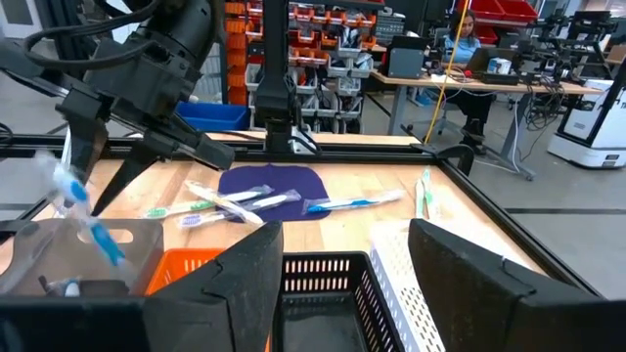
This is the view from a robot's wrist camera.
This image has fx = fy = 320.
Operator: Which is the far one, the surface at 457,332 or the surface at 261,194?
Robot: the surface at 261,194
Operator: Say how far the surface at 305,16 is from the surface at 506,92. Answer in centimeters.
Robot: about 156 cm
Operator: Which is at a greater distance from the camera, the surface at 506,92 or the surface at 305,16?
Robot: the surface at 506,92
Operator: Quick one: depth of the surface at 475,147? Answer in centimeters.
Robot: about 305 cm
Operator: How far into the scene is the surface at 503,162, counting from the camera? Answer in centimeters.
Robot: about 288 cm
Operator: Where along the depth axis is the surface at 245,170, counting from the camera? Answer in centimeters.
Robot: about 63 cm
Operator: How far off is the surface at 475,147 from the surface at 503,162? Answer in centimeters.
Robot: about 29 cm
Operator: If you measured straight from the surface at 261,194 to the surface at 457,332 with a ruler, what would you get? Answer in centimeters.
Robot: about 49 cm
